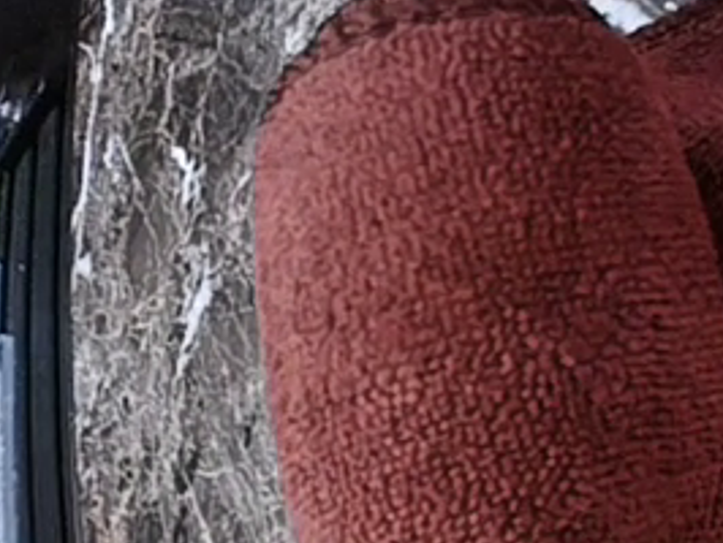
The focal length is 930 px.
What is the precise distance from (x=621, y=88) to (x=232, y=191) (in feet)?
0.522

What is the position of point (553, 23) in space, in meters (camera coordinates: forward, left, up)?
(0.092, -0.020, 0.026)

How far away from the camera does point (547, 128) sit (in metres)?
0.088

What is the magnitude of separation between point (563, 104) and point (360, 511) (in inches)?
1.71

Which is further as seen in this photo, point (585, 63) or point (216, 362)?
point (216, 362)

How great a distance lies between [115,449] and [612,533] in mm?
210

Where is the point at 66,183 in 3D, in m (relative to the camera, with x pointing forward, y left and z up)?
(0.353, 0.116, 0.033)

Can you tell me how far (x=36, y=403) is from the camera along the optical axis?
326 mm

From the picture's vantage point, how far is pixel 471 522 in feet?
0.258

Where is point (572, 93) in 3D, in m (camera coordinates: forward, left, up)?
(0.089, -0.021, 0.018)

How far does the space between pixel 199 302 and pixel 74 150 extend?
148mm

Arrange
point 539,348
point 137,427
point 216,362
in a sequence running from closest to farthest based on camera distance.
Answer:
point 539,348 → point 216,362 → point 137,427

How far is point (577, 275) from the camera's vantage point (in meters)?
0.084

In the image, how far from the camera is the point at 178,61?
0.294 meters

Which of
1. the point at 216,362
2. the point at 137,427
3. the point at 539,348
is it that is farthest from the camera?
the point at 137,427

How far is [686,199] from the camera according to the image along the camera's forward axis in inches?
3.63

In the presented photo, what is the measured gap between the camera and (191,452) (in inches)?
8.92

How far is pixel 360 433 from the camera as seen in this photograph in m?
0.085

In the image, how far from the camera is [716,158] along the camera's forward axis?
0.106 metres

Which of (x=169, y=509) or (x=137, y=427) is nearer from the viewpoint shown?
(x=169, y=509)

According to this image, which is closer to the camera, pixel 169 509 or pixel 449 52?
pixel 449 52

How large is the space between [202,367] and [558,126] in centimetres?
16.0

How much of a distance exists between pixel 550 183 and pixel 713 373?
2.5cm
